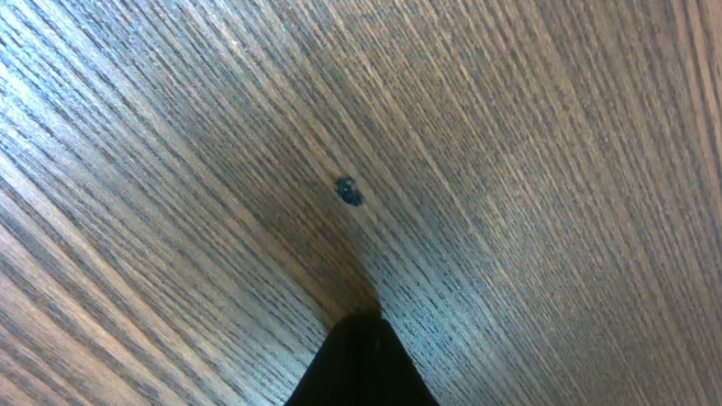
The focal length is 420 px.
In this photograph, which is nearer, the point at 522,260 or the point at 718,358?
the point at 522,260

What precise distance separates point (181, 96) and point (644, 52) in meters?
0.091

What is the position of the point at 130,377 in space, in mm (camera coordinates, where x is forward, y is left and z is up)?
(93, 52, -39)

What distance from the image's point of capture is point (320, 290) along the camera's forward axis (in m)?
0.092

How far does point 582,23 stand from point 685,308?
8.5 cm

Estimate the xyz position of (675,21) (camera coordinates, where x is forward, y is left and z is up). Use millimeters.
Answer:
(81, -63, 37)

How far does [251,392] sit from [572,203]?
8.7cm

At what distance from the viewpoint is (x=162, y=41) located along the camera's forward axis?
6.9 cm

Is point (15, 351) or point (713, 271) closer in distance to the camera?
point (15, 351)

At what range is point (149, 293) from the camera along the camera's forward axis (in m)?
0.086

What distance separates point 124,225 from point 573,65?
0.094 m

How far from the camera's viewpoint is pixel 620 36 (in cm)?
8.0

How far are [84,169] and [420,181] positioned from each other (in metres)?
0.064

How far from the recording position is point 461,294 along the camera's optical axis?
0.321ft

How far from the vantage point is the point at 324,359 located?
73 mm

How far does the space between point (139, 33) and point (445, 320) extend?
8.7 centimetres

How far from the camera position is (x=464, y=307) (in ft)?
0.326

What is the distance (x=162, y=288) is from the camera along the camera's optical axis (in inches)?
3.40

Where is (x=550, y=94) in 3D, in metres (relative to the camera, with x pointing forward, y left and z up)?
(0.083, -0.039, 0.022)

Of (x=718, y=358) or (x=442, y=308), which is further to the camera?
(x=718, y=358)

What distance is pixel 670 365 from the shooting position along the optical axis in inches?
4.67
